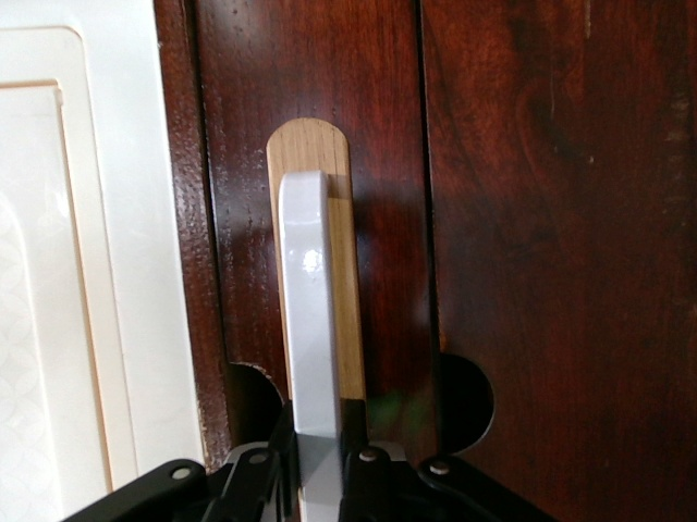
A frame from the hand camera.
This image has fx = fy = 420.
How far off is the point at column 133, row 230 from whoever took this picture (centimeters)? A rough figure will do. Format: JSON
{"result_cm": 16}
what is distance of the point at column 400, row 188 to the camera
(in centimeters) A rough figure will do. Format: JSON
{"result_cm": 15}
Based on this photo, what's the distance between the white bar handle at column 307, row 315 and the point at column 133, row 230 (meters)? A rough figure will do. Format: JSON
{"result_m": 0.08}
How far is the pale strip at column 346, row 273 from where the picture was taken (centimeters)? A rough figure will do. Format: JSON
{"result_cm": 15}
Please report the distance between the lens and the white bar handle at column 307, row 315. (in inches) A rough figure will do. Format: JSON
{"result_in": 5}
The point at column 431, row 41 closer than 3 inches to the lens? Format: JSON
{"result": false}
